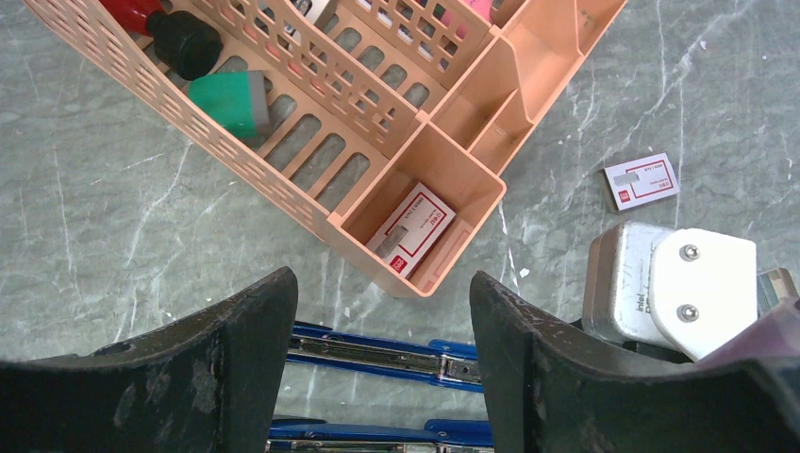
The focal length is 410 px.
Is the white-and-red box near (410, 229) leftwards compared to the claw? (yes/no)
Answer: no
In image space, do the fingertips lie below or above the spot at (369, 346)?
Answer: above
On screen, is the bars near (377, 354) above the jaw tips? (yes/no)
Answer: no
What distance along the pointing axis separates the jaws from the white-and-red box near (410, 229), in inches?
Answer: approximately 4.3 in
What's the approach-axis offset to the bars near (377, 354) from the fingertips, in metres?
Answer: approximately 0.030 m
